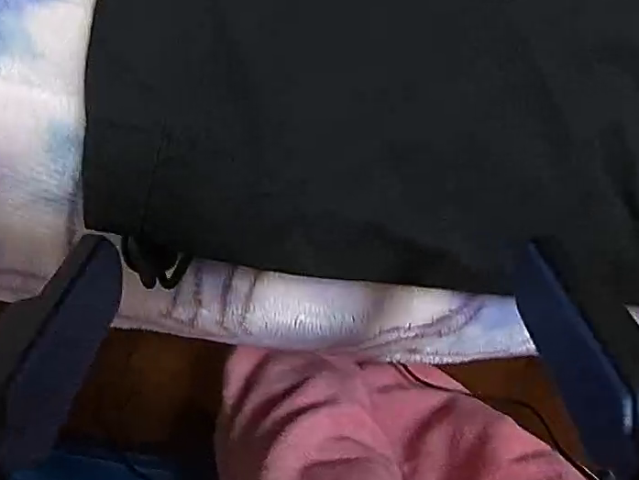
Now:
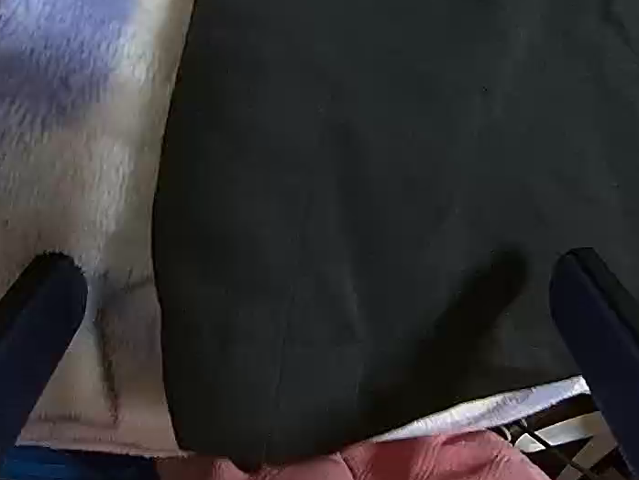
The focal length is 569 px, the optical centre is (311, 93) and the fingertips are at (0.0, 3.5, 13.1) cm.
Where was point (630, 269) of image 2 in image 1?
[546, 172]
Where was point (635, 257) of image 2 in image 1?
[548, 157]
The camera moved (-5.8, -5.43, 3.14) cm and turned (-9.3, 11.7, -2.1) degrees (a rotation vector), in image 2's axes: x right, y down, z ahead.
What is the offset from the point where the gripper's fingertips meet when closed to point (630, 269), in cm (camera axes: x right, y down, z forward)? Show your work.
Match in image 1: (546, 172)
Lens distortion: too large to triangulate
Depth ≈ 14.1 cm
Right of the camera ≈ 9.3 cm
Down from the camera ≈ 5.1 cm
From the fingertips = (right, down, depth) − fingertips = (9.3, 5.1, 14.1) − (0.0, 3.5, 13.1) = (9.3, 1.6, 1.0) cm
Between the fingers? no
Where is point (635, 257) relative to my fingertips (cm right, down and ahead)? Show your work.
Match in image 1: (548, 157)
Lens distortion: too large to triangulate
Depth ≈ 14.0 cm
Right of the camera ≈ 9.4 cm
Down from the camera ≈ 4.7 cm
From the fingertips = (right, down, depth) − fingertips = (9.4, 4.7, 14.0) − (0.0, 3.5, 13.1) = (9.4, 1.2, 0.9) cm
Between the fingers? no
